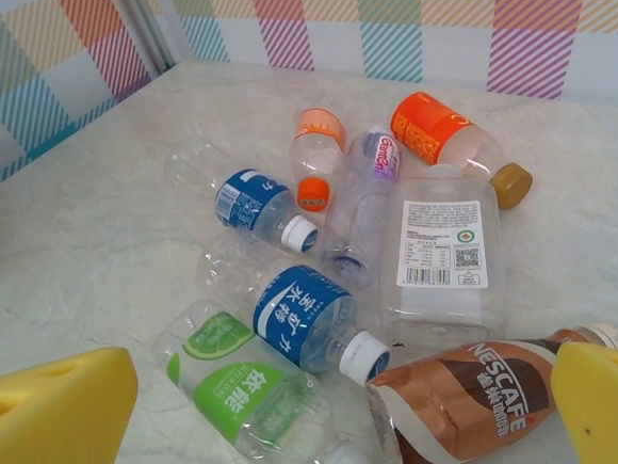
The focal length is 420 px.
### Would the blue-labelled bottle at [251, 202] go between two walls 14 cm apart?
yes

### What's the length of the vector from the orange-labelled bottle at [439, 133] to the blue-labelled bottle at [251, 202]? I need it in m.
about 0.186 m

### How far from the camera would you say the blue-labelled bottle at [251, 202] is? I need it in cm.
about 36.8 cm

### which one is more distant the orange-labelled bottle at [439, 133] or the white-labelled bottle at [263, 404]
the orange-labelled bottle

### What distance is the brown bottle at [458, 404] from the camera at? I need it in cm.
about 21.9 cm

